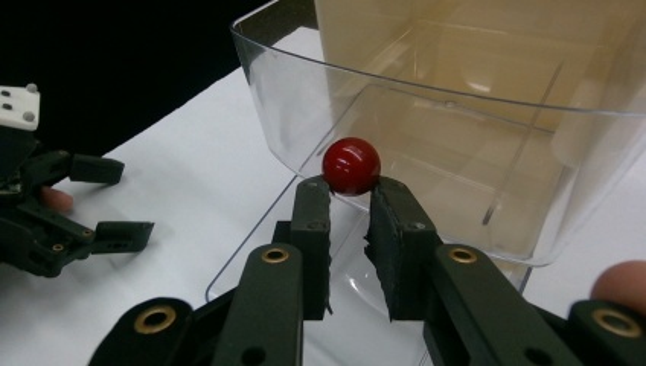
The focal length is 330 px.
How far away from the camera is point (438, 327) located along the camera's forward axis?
73 mm

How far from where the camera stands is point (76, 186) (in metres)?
0.323

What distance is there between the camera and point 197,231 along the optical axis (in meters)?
0.267

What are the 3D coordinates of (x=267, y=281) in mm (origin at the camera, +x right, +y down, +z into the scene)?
(-10, 19, 62)

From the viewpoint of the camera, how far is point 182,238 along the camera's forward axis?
26.4 cm

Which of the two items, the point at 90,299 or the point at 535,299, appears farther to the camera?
the point at 90,299

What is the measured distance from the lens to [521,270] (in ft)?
0.681

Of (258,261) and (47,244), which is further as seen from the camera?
(47,244)

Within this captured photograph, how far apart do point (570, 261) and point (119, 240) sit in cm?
30.2

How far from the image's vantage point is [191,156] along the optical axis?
33.2cm

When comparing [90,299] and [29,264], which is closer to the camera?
[29,264]

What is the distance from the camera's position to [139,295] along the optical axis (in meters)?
0.235

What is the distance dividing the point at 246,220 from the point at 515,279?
0.194 m

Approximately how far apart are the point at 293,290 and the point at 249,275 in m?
0.010

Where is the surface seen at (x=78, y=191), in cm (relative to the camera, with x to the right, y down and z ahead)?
(-23.6, 0.8, 31.9)

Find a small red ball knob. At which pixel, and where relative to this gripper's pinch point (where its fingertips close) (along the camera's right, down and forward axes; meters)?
[351,166], offset (0.000, -0.011, -0.013)

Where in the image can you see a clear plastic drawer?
[427, 99]

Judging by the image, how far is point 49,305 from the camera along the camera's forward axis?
239 millimetres

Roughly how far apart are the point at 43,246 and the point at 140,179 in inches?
5.21
